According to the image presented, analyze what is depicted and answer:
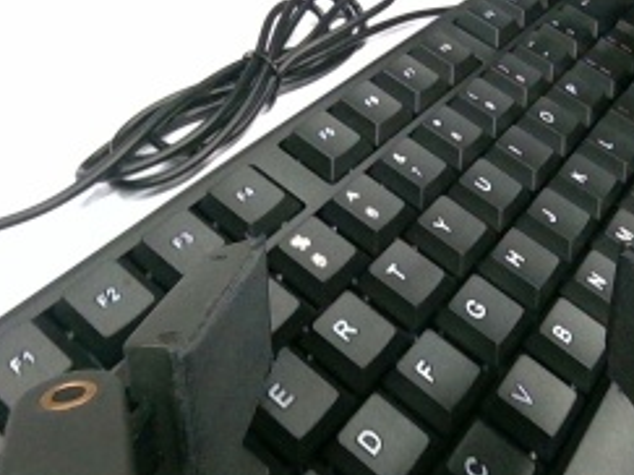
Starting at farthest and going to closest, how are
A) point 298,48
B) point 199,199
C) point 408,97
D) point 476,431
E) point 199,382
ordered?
point 298,48 → point 408,97 → point 199,199 → point 476,431 → point 199,382

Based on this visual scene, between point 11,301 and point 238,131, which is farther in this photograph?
point 238,131

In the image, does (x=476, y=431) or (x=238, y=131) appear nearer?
(x=476, y=431)

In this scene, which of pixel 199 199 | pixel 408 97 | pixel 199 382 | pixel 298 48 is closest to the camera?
pixel 199 382

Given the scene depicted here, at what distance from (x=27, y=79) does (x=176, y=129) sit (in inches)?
2.01

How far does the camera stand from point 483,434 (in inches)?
4.29

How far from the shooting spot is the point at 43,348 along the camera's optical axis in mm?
114

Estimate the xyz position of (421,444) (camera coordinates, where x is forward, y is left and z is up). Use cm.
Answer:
(10.7, -2.0, -4.0)

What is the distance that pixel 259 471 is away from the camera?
10.3 centimetres

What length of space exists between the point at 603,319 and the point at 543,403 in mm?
28

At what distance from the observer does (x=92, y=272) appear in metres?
0.126

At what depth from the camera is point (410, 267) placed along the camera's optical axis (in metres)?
0.130

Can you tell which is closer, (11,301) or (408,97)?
(11,301)

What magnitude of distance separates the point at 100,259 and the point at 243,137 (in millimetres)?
67

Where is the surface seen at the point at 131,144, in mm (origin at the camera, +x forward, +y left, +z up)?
(159, 49, 25)

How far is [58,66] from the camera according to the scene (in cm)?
19.4

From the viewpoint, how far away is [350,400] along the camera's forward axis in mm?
115

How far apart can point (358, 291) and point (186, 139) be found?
69 millimetres

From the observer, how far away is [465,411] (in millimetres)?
114

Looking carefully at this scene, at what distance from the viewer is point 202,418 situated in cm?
7.0

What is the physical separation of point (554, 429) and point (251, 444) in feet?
0.198

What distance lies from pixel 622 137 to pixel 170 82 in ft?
0.475

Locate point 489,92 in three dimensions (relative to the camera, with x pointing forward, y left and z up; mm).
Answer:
(168, -53, 44)
